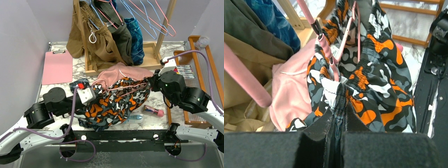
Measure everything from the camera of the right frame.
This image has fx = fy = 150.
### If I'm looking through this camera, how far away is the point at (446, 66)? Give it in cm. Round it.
46 centimetres

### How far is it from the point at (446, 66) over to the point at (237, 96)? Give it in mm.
632 millimetres

